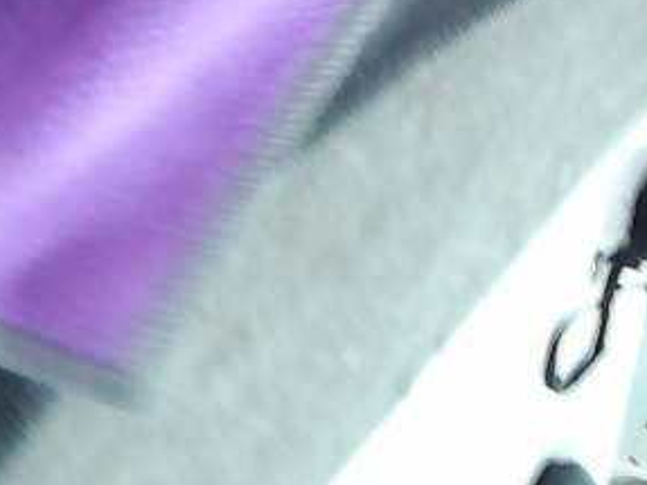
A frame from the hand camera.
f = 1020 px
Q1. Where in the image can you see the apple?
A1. I don't see an apple.

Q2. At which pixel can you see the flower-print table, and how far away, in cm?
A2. I don't see a flower-print table.

